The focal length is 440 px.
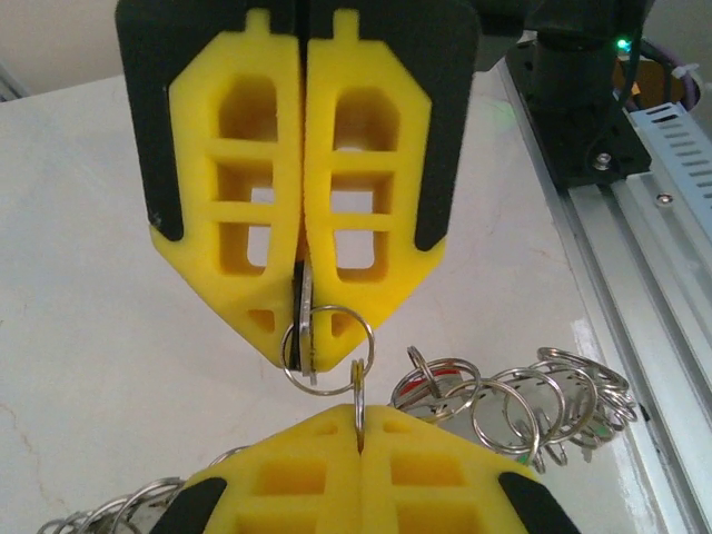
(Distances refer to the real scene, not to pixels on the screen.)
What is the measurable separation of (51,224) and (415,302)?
39.5cm

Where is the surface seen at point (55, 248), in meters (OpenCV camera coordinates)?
(-0.298, -0.018, 0.428)

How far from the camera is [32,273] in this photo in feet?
1.360

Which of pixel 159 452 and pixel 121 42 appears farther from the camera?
pixel 159 452

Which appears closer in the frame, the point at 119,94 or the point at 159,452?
the point at 159,452

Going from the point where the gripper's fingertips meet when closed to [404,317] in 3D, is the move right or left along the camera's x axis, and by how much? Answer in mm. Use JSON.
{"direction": "right", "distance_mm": 31}

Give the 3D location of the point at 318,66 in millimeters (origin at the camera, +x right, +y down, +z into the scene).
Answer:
(-6, -30, 65)

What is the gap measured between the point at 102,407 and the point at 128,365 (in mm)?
33

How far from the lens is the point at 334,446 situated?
0.073m

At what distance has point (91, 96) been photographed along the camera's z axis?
23.77 inches

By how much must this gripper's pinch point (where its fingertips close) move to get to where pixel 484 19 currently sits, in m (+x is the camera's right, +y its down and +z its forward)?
(0.028, -0.091, 0.006)

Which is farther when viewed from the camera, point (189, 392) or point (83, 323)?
point (83, 323)

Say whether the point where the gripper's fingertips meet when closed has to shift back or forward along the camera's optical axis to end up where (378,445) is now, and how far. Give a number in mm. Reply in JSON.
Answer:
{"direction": "back", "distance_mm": 21}

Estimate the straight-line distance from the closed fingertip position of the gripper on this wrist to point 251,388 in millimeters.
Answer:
221

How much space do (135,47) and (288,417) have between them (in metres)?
0.252

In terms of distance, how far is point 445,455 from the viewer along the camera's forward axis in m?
0.071

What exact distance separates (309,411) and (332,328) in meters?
0.211

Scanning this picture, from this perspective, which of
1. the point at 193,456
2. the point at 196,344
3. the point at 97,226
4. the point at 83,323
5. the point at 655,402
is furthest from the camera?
the point at 97,226

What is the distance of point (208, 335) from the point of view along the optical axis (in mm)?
330

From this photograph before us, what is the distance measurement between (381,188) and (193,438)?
26.5 centimetres

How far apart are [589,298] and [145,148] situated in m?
0.286

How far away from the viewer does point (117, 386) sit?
32.1 centimetres

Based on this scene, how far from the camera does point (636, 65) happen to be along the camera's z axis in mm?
335

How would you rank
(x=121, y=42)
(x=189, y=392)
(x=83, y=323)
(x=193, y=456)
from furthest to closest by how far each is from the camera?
(x=83, y=323), (x=189, y=392), (x=193, y=456), (x=121, y=42)

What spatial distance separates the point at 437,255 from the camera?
0.260 feet

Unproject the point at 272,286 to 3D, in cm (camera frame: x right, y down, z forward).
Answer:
(-1.5, 0.4, 8.0)

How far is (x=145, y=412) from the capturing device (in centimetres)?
30.4
